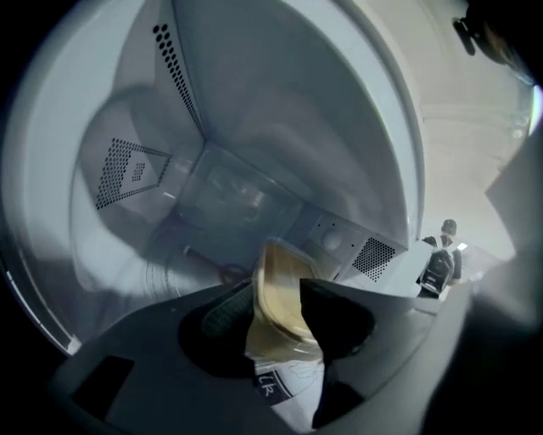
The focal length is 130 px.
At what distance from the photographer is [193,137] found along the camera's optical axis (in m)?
0.152

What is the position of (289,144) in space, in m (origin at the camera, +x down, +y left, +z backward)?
(-0.087, -0.020, -0.139)

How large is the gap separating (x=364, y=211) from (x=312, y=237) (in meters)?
0.131

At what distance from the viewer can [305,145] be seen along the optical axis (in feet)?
0.420

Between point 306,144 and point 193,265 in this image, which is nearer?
point 306,144

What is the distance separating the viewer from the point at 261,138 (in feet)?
0.505

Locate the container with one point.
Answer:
(276, 289)

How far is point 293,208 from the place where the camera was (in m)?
0.343

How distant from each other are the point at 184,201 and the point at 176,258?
137 millimetres

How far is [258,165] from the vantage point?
24.8 centimetres

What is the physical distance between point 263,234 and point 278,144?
0.752 ft

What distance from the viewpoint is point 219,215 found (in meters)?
0.279

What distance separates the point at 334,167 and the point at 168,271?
23.0 centimetres

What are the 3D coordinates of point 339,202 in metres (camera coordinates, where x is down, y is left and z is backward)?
(-0.025, -0.114, -0.202)

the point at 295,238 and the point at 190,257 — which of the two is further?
the point at 295,238

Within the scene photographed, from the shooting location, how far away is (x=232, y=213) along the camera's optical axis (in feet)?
0.959

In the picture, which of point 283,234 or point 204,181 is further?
point 283,234

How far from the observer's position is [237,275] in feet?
0.622
